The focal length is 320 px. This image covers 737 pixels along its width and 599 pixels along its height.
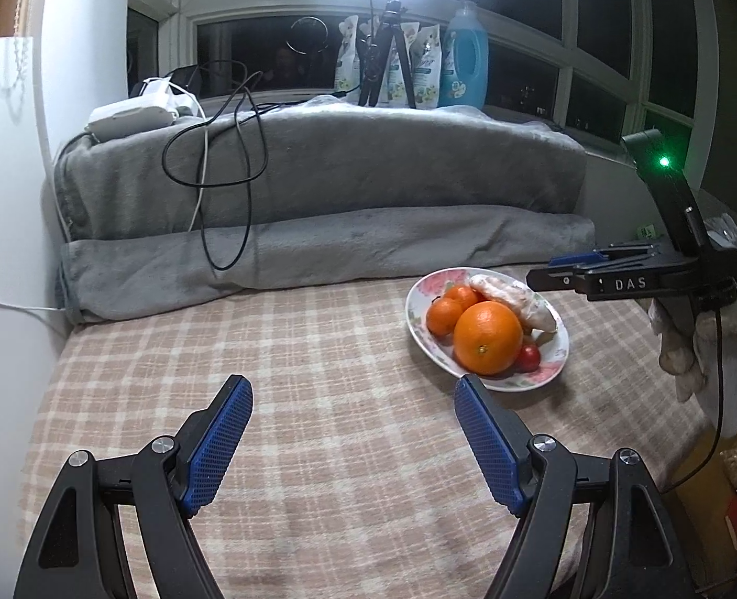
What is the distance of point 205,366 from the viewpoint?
27.8cm

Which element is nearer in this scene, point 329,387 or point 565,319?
point 329,387

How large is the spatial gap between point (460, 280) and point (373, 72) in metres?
0.364

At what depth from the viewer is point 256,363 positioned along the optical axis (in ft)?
0.943

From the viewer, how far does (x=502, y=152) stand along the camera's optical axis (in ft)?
1.316

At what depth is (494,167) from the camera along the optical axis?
41.4 cm

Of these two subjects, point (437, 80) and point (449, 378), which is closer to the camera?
point (449, 378)

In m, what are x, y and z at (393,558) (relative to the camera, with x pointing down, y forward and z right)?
(0.168, 0.159, 0.018)

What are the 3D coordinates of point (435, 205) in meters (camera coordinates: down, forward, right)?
(-0.130, 0.431, 0.094)

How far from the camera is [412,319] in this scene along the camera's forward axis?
30.4 centimetres

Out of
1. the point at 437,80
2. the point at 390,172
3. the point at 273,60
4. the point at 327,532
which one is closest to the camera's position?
the point at 327,532

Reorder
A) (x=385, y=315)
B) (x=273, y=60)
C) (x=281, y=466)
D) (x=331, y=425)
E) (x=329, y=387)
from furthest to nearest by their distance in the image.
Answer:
(x=273, y=60) → (x=385, y=315) → (x=329, y=387) → (x=331, y=425) → (x=281, y=466)

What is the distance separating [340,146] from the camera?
1.142 ft

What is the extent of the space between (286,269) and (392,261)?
0.130 metres

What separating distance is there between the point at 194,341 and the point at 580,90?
183.8 cm

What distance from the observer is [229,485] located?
0.621ft

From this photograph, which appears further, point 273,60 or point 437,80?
point 273,60

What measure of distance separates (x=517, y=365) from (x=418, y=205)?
0.252 m

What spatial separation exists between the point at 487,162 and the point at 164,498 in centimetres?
48.0

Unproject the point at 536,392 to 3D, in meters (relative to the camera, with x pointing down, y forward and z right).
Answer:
(0.090, 0.274, 0.163)

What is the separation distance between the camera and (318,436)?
236 millimetres

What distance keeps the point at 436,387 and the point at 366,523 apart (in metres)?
0.139

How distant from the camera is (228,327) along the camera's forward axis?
32.0 centimetres
